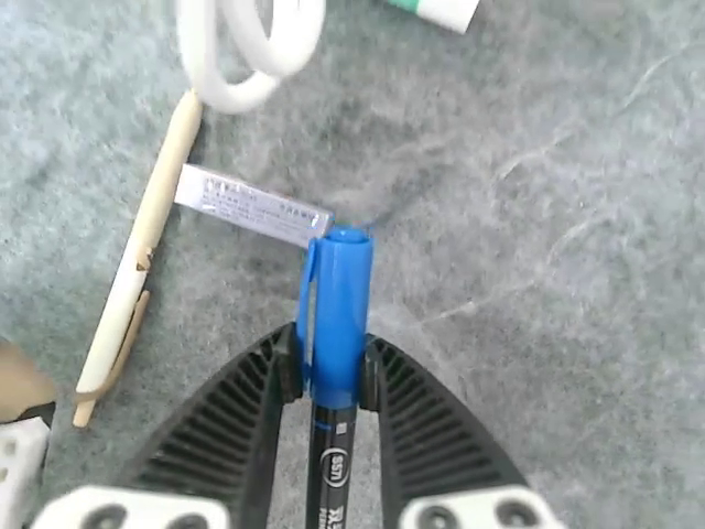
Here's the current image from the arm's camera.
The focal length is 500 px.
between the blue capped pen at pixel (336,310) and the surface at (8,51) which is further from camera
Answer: The surface at (8,51).
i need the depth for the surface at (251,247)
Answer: 21.1 cm.
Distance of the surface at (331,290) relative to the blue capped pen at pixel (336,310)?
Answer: 0.5 cm.
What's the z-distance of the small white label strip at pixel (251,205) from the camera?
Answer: 20.0 cm.
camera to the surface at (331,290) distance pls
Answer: 11.8 cm.
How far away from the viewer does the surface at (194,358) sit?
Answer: 20.8 cm.
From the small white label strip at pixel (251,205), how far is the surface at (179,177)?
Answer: 3.4 cm.
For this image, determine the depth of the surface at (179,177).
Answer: 20.6 cm.
